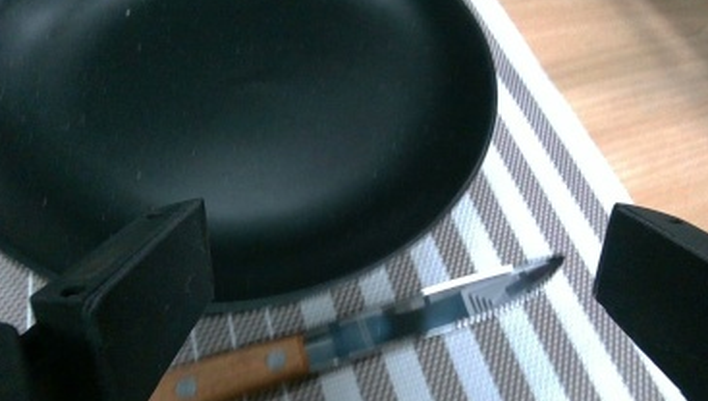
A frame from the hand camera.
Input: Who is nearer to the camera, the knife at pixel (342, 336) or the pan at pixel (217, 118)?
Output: The knife.
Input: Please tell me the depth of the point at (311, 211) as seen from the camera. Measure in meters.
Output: 0.160m.
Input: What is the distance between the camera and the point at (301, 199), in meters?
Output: 0.163m.
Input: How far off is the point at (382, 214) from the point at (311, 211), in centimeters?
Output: 2.8cm.
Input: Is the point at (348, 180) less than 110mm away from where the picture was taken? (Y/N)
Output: N.
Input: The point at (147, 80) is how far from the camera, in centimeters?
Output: 18.5cm.
